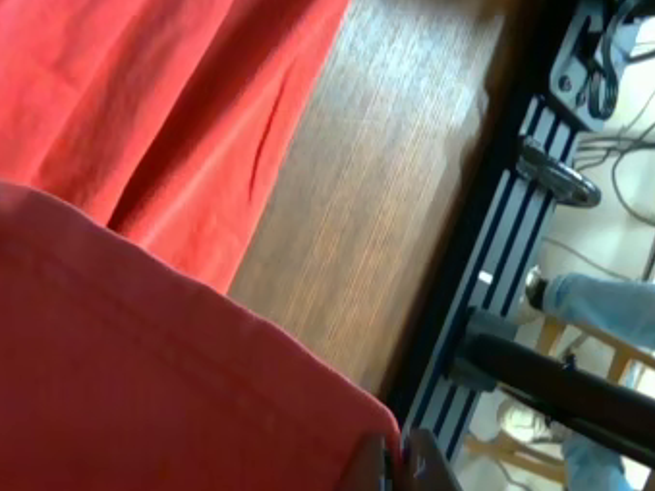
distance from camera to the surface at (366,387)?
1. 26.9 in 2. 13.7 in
2. 13.7 in
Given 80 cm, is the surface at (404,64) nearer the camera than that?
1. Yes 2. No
1. Yes
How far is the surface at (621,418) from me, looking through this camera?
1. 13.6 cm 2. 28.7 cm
2. 28.7 cm
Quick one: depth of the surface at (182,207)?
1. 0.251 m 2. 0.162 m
1. 0.251 m
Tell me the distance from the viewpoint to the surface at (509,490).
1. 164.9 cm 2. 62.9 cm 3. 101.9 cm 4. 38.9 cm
1. 164.9 cm
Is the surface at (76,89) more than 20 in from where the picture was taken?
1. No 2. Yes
1. No
